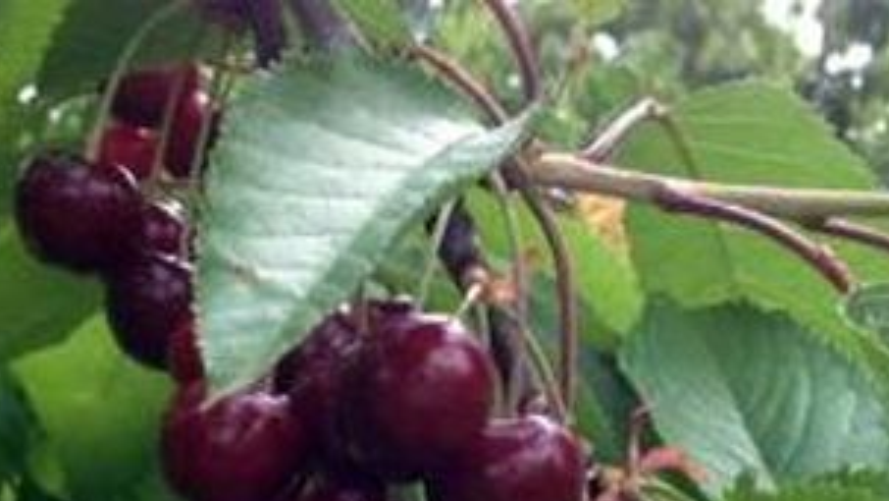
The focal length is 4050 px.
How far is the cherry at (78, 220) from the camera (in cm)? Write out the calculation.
Opposite edges: (12, 208), (144, 208)
Physical span ≈ 2.1 cm
Span in the image = 144 - 12 = 132 px
Depth = focal length × physical span / span in the image = 4050 × 2.1 / 132 = 64.4 cm
